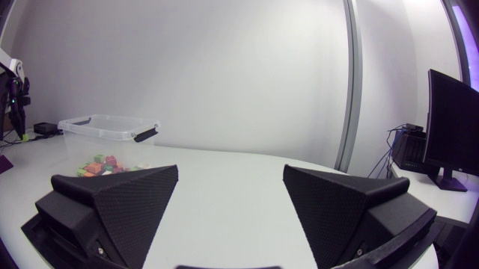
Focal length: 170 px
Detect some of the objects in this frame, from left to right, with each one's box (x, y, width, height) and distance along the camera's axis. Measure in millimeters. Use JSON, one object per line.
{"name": "clear plastic bin", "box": [58, 114, 102, 62], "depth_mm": 290}
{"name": "small colorful block", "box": [85, 163, 18, 11], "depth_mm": 308}
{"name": "small colorful block", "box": [94, 154, 11, 10], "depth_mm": 300}
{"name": "small colorful block", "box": [105, 155, 12, 11], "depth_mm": 298}

